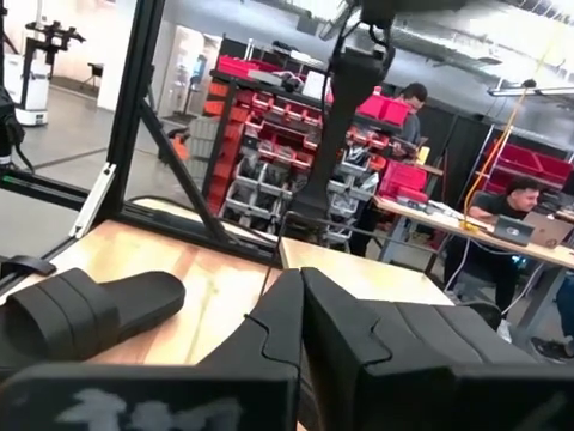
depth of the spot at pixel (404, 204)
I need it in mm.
2245 mm
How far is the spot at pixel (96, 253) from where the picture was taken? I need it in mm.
563 mm
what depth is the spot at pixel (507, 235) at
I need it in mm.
2208 mm
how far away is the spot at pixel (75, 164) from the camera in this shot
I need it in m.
2.894 m
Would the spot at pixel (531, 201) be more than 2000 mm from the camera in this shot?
yes
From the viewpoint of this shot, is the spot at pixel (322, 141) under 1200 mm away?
yes
